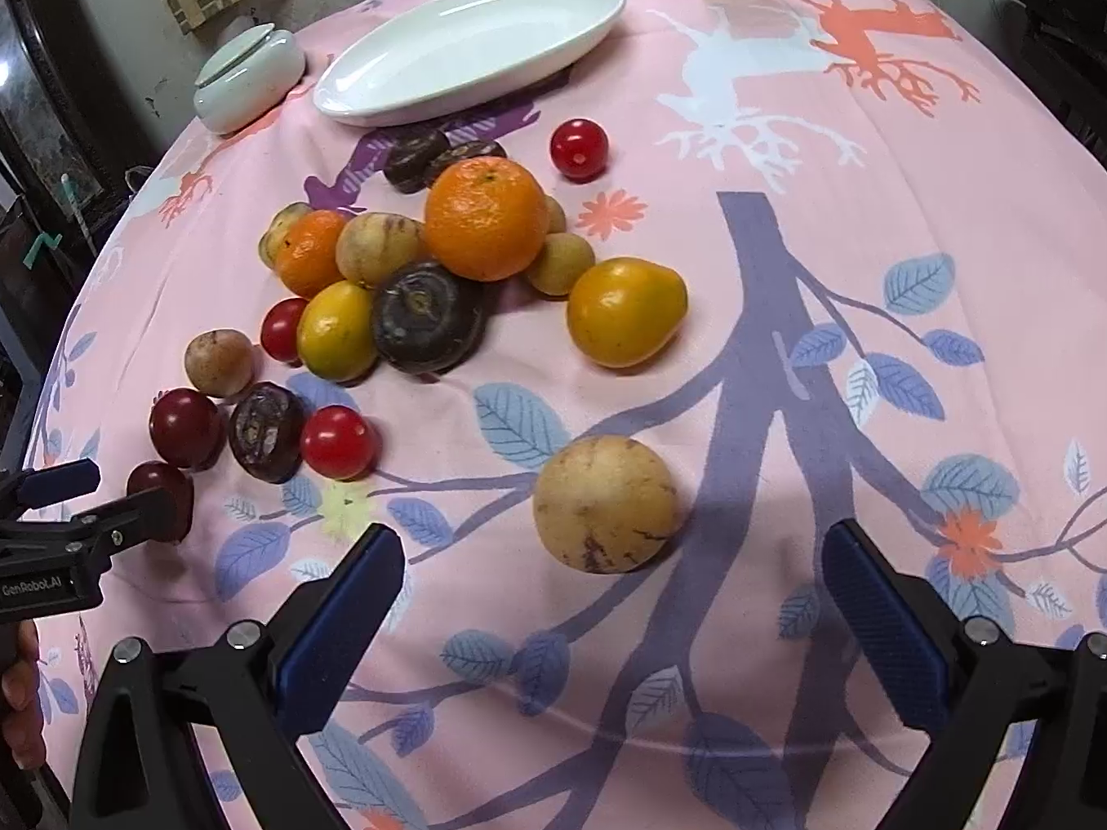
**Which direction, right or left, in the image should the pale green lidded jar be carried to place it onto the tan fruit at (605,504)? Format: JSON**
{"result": "right"}

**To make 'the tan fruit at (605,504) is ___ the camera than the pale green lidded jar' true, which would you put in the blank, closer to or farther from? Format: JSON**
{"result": "closer to"}

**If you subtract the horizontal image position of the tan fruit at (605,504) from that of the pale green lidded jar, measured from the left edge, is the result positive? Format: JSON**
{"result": "no"}

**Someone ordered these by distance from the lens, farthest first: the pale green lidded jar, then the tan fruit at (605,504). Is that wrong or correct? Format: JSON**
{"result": "correct"}

